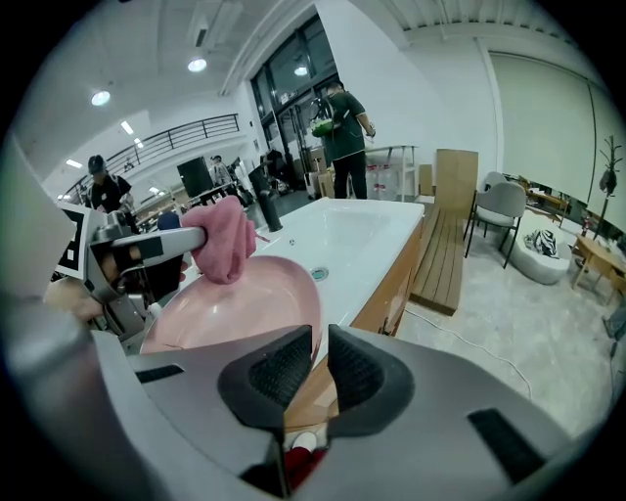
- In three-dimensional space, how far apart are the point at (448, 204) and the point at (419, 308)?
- 1944 mm
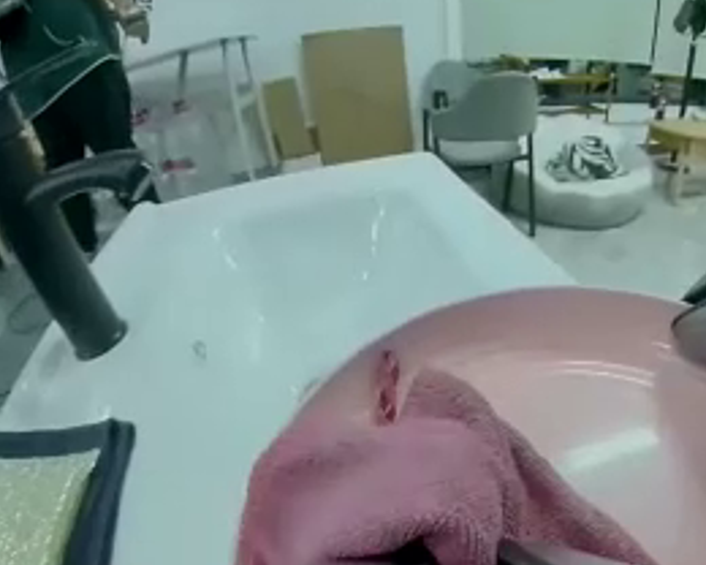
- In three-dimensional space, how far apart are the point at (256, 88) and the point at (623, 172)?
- 2142 mm
